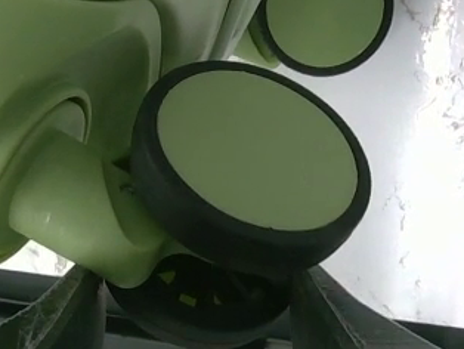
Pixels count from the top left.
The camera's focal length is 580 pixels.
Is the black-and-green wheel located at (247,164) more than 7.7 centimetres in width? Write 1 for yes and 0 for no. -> 0
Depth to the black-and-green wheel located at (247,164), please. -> 4.8 inches.
